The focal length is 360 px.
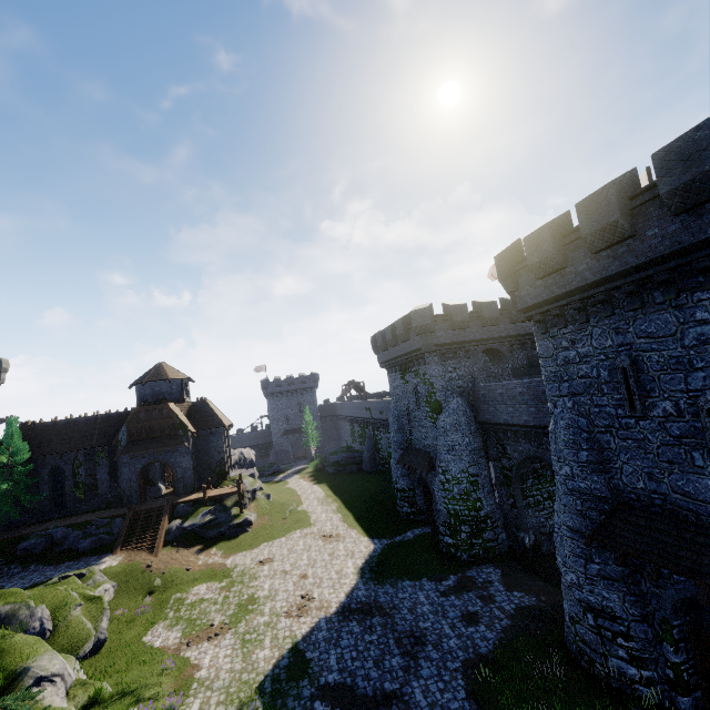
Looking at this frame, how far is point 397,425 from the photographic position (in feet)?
108

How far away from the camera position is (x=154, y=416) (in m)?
34.8

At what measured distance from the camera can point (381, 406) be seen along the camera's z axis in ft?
151

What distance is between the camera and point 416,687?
13.9 meters

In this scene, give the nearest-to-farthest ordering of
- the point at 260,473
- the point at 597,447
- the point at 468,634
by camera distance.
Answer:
the point at 597,447
the point at 468,634
the point at 260,473

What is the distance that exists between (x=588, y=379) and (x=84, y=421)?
44150mm

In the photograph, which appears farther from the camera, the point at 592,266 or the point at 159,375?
the point at 159,375

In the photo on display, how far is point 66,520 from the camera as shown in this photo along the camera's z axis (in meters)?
31.2

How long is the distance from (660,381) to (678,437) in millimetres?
1758

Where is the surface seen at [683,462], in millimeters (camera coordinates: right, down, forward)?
(9997, 3254, 10789)

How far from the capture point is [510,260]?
16047mm

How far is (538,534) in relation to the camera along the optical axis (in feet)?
75.6

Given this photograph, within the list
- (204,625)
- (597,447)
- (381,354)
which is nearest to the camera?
(597,447)

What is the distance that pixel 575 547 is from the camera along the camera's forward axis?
1402cm

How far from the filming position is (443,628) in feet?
55.9

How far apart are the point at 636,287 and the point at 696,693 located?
13286 mm

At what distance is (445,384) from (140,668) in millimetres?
22711

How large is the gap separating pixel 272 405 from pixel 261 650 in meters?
56.4

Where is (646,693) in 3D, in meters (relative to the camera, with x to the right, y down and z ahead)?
(9.91, 11.54, 12.09)

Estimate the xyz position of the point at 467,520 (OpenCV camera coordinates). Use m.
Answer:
(7.43, 10.95, 23.44)

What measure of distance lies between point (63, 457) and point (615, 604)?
44107 mm

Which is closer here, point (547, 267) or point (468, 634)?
point (547, 267)

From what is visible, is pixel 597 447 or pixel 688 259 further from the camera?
pixel 597 447
